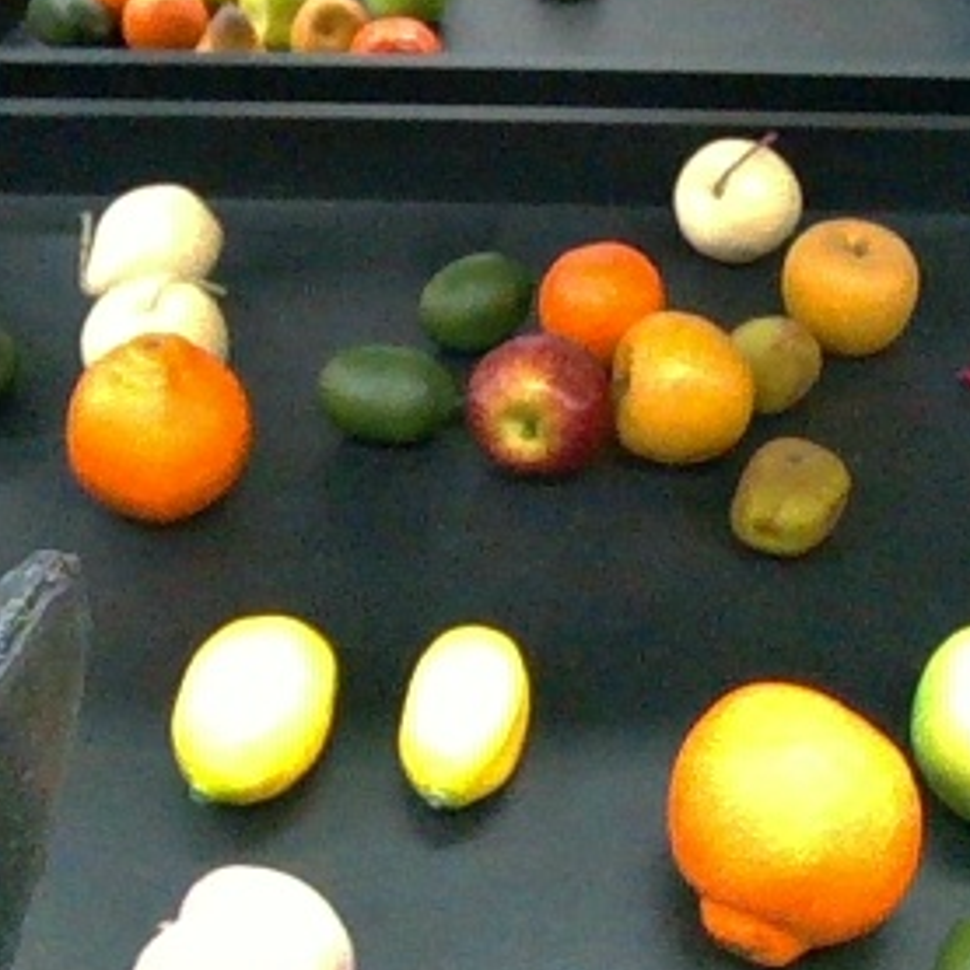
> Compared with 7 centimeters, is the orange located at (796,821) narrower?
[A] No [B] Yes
A
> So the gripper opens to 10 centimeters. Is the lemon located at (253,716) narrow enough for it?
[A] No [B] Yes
B
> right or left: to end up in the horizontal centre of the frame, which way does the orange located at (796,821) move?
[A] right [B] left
B
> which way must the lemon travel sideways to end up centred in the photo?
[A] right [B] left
A
